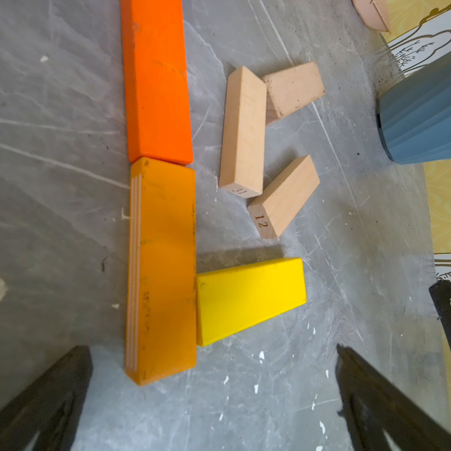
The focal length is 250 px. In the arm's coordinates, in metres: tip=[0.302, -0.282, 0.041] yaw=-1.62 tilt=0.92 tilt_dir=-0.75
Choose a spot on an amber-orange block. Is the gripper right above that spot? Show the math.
Amber-orange block: pixel (163, 270)
Spot straight below the gripper: (180, 349)
Error right in the image ~ -0.009 m
Error up in the image ~ 0.032 m
Image right, in the arm's axes = (cos(yaw), sin(yaw)) = (cos(-1.62), sin(-1.62)) = (-0.049, -0.999)
Image up, in the arm's axes = (-sin(yaw), cos(yaw)) = (0.999, -0.049)
Move = error right * image right + error up * image up = -0.009 * (-0.049, -0.999) + 0.032 * (0.999, -0.049) = (0.032, 0.007) m
New position = tip + move = (0.302, -0.282) + (0.032, 0.007) = (0.334, -0.275) m
Distance to move = sqrt(0.032**2 + 0.007**2) = 0.033 m
Lined up (within 0.02 m)? 0.033 >= 0.02, so no
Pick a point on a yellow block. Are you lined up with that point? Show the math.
Yellow block: pixel (249, 298)
Spot straight below the gripper: (180, 349)
Error right in the image ~ 0.044 m
Error up in the image ~ 0.017 m
Image right, in the arm's axes = (cos(yaw), sin(yaw)) = (cos(-1.62), sin(-1.62)) = (-0.049, -0.999)
Image up, in the arm's axes = (-sin(yaw), cos(yaw)) = (0.999, -0.049)
Move = error right * image right + error up * image up = 0.044 * (-0.049, -0.999) + 0.017 * (0.999, -0.049) = (0.015, -0.045) m
New position = tip + move = (0.302, -0.282) + (0.015, -0.045) = (0.317, -0.327) m
Distance to move = sqrt(0.015**2 + (-0.045)**2) = 0.047 m
Lined up (within 0.02 m)? 0.047 >= 0.02, so no
